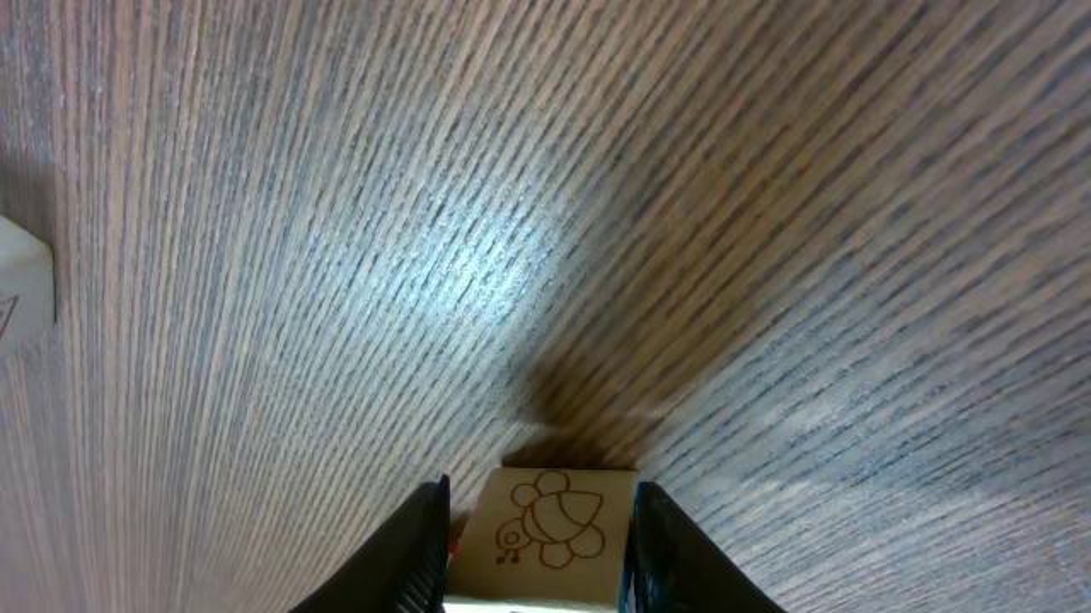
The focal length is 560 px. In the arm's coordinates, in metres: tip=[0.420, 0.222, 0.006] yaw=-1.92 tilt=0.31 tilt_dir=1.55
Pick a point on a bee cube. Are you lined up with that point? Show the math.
Bee cube: pixel (549, 537)
Where the gripper would land: (539, 507)
Gap right in the image ≈ 0.003 m
Gap up in the image ≈ -0.004 m
Image right, in the arm's axes = (cos(yaw), sin(yaw)) = (cos(-1.92), sin(-1.92)) = (-0.342, -0.940)
Image up, in the arm's axes = (-sin(yaw), cos(yaw)) = (0.940, -0.342)
Move = gap right × image right + gap up × image up = 0.003 × (-0.342, -0.940) + (-0.004) × (0.940, -0.342) = (-0.005, -0.001) m
New position = tip + move = (0.420, 0.222) + (-0.005, -0.001) = (0.415, 0.221) m
Length of the move = √((-0.005)² + (-0.001)²) = 0.005 m
Lined up (within 0.02 m)? 0.005 < 0.02, so yes
